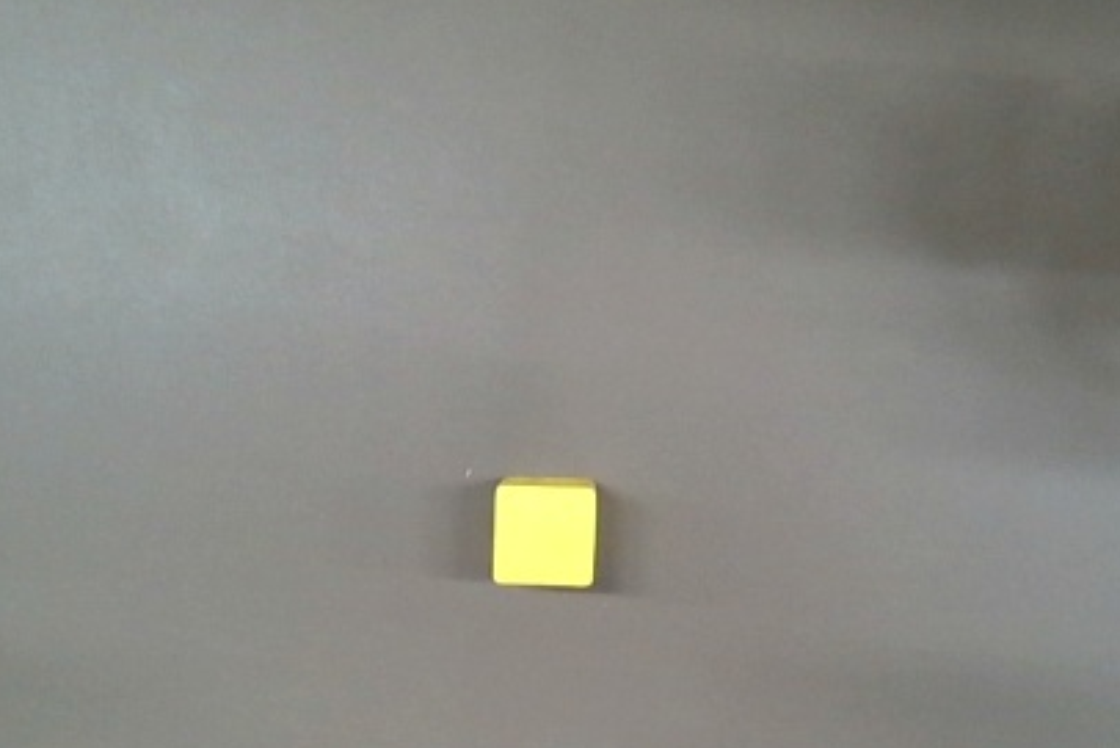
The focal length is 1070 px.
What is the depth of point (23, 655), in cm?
58.8
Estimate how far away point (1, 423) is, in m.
0.577
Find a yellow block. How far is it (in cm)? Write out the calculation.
Location: (547, 517)
Edges: (542, 587), (547, 479)
Span in the image = sqrt((547 - 542)^2 + (587 - 479)^2) = 108 px
Real span: about 5.3 cm
Distance = focal length * real span / span in the image = 1070 * 5.3 / 108 = 52.5 cm
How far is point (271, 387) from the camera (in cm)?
57.2
